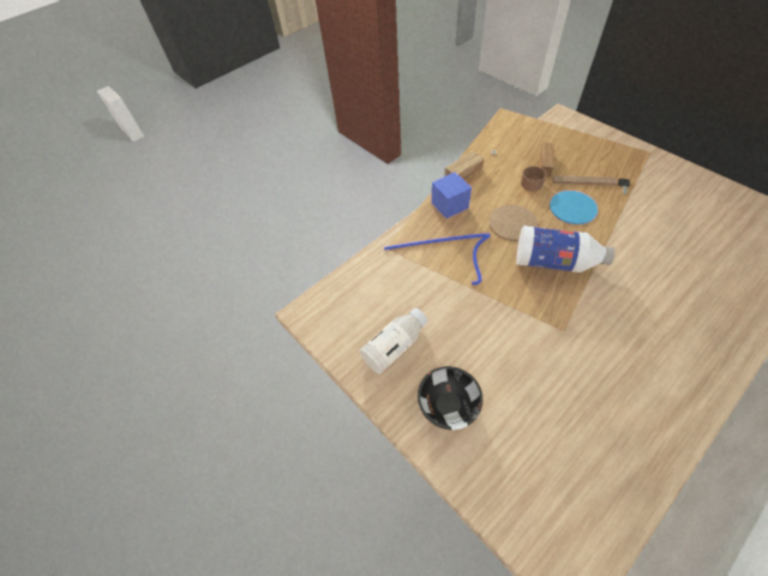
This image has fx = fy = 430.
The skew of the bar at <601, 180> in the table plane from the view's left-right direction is 7°.
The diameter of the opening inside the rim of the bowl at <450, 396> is 8cm.
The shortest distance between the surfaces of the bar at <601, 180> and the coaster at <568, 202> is 2cm.
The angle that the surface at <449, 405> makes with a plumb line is 90°.
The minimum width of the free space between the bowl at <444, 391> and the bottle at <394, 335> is 5cm.
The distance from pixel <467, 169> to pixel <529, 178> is 13cm.
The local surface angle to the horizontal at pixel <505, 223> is 0°.
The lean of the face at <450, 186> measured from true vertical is 90°.
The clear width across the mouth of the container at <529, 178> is 4cm.
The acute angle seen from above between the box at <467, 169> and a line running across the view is 37°.
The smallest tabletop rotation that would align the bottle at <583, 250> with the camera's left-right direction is 12°.
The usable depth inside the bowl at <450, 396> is 3cm.
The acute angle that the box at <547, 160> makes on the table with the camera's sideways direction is 78°.
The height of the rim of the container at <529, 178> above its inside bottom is 2cm.
